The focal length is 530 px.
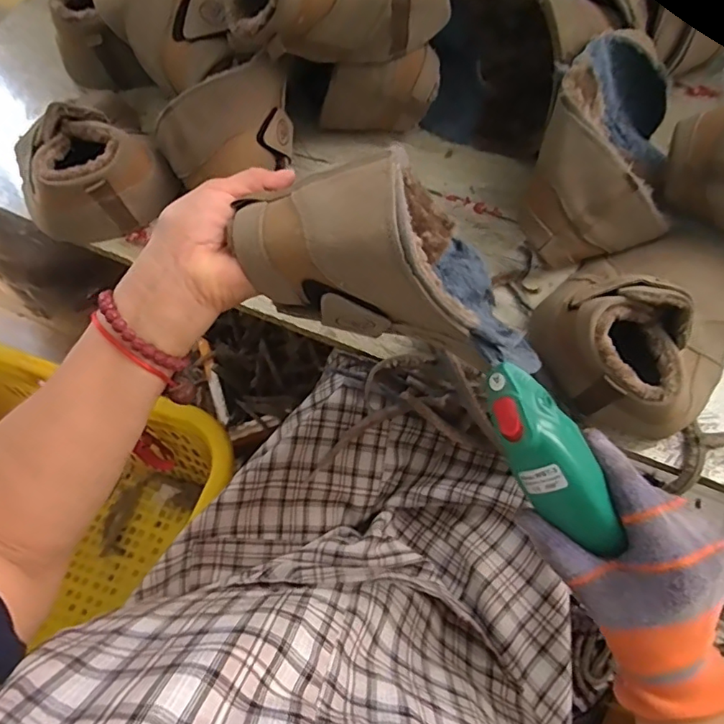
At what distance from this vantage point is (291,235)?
11.75 inches

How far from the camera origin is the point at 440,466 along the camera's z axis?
0.540m

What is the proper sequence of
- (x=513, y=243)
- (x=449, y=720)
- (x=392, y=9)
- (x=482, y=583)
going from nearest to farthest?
(x=449, y=720) → (x=482, y=583) → (x=392, y=9) → (x=513, y=243)

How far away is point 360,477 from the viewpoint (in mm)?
507

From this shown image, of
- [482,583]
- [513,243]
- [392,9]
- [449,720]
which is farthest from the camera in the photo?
[513,243]

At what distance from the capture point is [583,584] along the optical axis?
1.016 feet

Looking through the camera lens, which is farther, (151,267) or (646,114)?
(646,114)

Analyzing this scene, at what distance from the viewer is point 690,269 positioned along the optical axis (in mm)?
531

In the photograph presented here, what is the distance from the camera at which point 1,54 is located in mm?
754

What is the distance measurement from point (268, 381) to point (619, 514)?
2.241 feet

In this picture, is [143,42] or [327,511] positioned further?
[143,42]

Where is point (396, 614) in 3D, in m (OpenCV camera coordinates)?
(0.023, 0.168, 0.355)

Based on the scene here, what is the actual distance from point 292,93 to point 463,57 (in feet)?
0.700

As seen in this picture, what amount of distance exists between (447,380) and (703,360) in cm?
23.5

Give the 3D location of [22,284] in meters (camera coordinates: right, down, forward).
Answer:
(-0.652, -0.148, 1.025)

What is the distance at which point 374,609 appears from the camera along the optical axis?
0.336 meters

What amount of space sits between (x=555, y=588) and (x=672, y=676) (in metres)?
0.159

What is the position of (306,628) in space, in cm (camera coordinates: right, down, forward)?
(-2.9, 13.8, 27.6)

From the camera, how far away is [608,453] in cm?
31.8

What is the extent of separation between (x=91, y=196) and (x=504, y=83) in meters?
0.477

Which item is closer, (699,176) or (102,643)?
(102,643)

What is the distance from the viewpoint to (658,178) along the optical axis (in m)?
0.555

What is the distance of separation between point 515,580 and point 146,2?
0.657m
